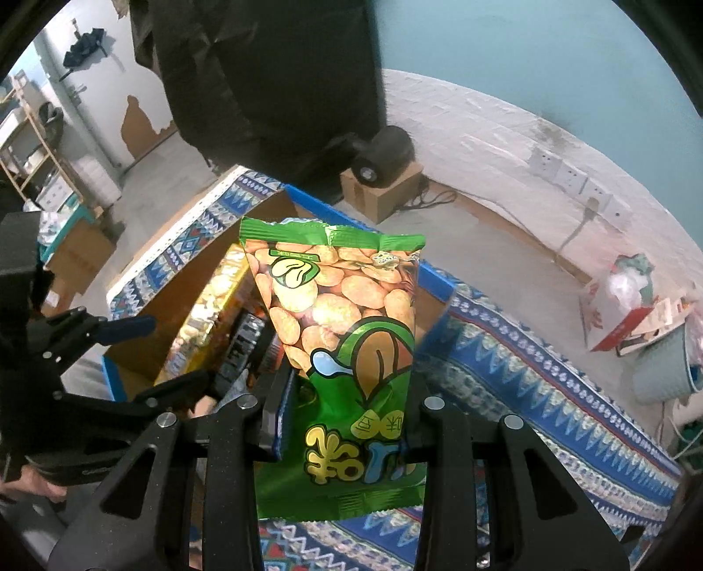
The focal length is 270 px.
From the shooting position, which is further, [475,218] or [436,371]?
[475,218]

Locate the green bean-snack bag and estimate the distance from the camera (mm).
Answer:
(347,333), 86 mm

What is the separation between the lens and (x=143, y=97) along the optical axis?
1.37 meters

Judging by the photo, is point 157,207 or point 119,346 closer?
point 119,346

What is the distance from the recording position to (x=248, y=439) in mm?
64

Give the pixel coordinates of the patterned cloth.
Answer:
(506,364)

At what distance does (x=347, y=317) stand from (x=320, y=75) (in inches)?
27.96

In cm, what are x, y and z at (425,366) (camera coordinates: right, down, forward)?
(9.0, 8.6, 26.7)

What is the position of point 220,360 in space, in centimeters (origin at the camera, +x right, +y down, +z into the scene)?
(-11.4, 7.3, 23.4)

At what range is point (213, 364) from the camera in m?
0.23

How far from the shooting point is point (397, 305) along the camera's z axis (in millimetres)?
88

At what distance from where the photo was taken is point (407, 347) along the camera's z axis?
0.279ft

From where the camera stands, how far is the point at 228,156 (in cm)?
66.3

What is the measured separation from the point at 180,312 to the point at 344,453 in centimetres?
27.6

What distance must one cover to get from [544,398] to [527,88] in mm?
665

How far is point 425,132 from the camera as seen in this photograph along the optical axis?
749 mm

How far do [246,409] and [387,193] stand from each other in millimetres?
807

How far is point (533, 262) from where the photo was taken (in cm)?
70.2
